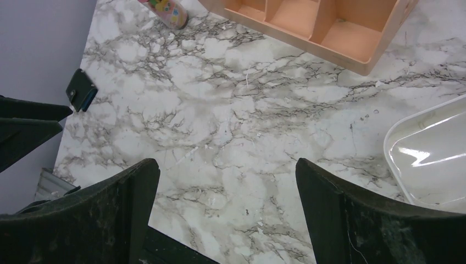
Question for the scene: gripper goes 2 inches ahead in its facing direction — is the white tray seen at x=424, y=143 still beyond it? Yes or no?
Answer:
yes
Lateral offset, tool tip to the white tray? In inches, please. Positive means left.
Answer:
-9.0
